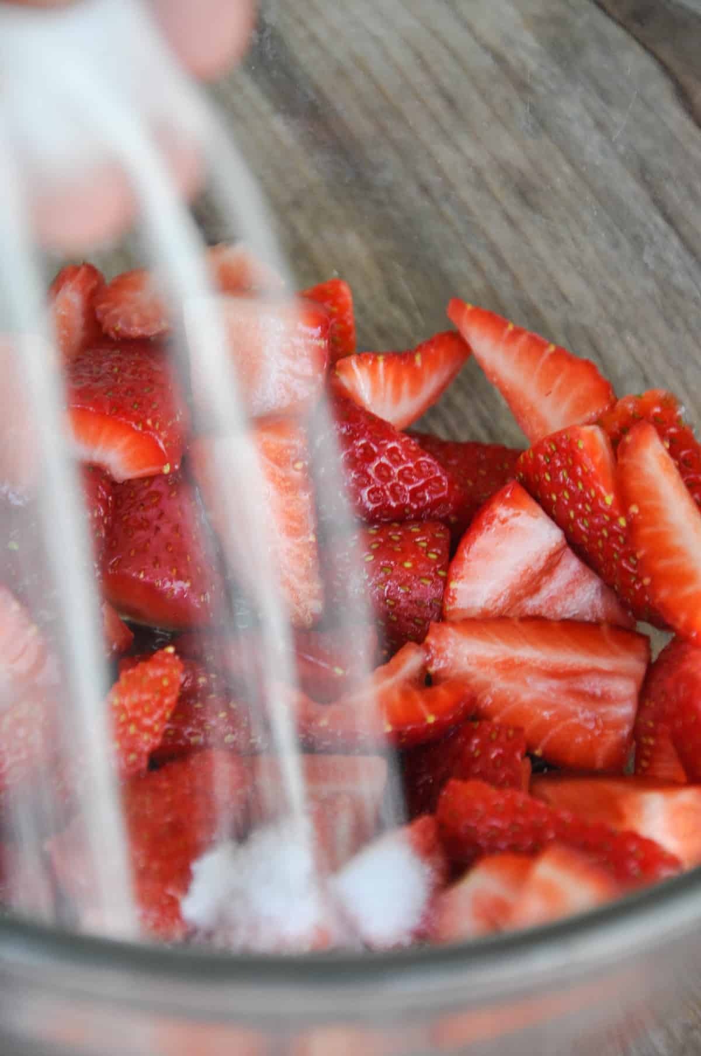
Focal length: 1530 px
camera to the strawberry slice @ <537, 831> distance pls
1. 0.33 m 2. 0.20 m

2. 0.20 m

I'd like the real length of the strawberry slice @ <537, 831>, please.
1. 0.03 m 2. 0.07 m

1. 0.03 m

